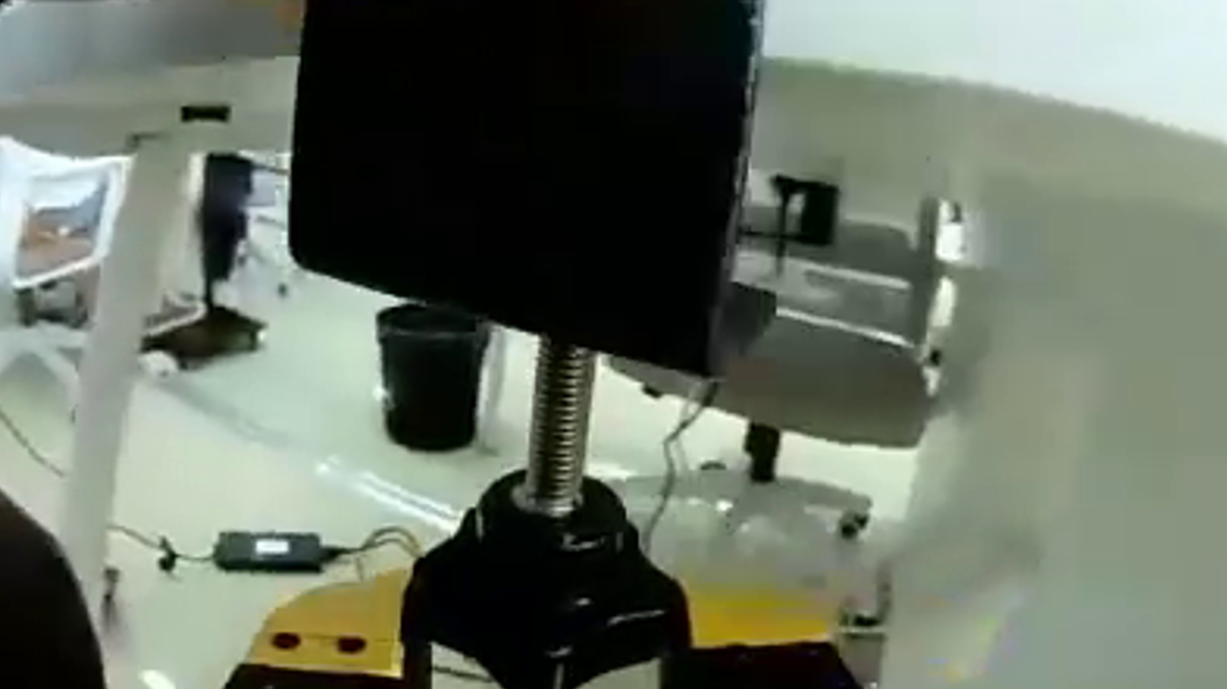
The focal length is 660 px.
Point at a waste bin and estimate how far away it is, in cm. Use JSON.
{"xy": [433, 377], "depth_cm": 133.9}
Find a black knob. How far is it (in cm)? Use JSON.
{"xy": [552, 596], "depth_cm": 8.2}
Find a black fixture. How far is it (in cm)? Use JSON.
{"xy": [527, 101], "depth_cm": 5.3}
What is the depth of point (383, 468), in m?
1.273
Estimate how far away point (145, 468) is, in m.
1.070
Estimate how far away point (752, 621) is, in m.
0.079
